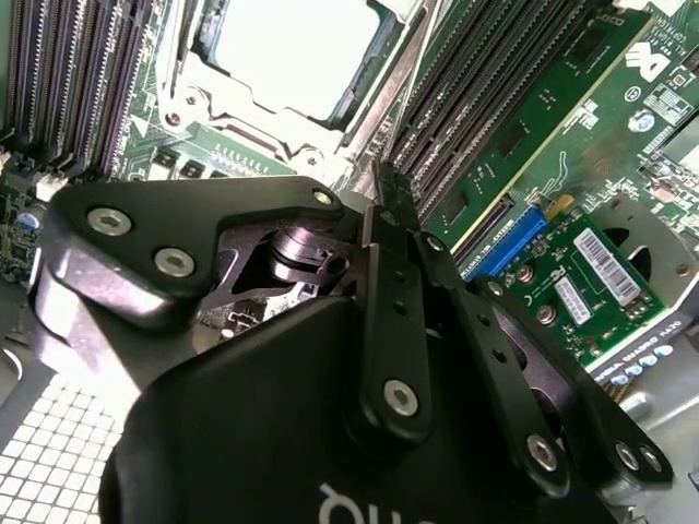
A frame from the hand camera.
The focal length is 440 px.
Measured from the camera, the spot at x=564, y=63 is 5.2 in away.
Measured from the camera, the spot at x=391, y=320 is 3.3 in away.
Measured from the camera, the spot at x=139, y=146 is 6.4 in away.
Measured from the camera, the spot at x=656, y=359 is 8.7 in away.
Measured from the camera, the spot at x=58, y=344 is 3.0 in away.
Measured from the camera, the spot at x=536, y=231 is 6.8 in away.
